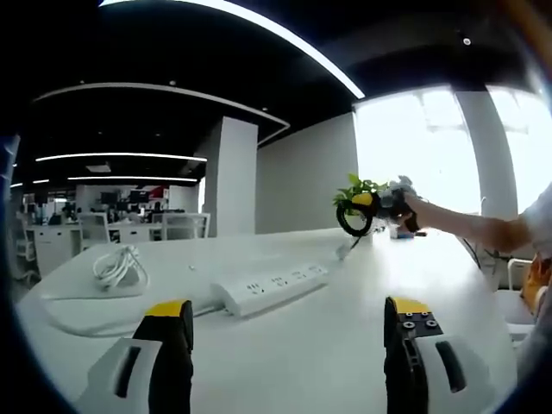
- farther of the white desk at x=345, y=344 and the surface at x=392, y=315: white desk at x=345, y=344
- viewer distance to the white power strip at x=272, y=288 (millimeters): 254
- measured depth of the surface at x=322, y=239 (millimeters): 944
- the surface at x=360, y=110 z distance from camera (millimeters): 2322
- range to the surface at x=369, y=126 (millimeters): 2250
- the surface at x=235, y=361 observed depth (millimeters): 125
